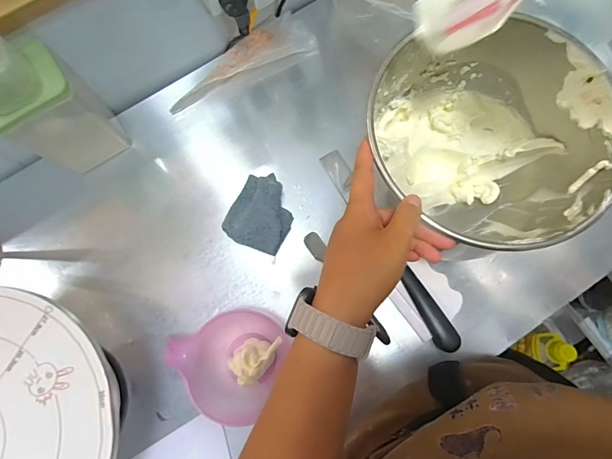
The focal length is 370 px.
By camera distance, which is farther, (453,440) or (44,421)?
(44,421)

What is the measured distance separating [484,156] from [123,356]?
0.550 m

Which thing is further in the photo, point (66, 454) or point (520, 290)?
point (520, 290)

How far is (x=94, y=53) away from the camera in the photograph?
18.61 inches

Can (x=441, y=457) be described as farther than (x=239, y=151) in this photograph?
No

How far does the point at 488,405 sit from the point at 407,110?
344 millimetres

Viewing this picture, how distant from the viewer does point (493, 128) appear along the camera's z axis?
486 millimetres

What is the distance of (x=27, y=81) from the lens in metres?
0.394

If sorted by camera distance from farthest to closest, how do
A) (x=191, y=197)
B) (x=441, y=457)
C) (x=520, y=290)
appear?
(x=520, y=290) > (x=191, y=197) > (x=441, y=457)

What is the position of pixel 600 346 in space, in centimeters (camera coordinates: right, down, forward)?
(79.7, 31.7, 97.7)

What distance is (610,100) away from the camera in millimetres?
326

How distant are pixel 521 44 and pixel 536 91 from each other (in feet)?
0.210

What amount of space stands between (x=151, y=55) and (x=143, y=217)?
9.23 inches

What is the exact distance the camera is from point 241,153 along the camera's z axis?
38.71 inches

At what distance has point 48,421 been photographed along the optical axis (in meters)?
0.352

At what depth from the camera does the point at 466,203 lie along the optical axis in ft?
1.659

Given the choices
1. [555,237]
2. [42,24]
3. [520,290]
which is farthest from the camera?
[520,290]

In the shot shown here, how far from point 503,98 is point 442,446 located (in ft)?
1.279

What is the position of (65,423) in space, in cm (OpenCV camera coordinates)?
(-23.0, 18.5, 35.7)

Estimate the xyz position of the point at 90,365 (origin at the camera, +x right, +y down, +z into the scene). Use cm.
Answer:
(-20.6, 13.0, 35.6)

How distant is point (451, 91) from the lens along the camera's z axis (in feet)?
1.529

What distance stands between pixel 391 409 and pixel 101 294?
40.8cm

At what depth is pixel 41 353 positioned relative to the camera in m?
0.365
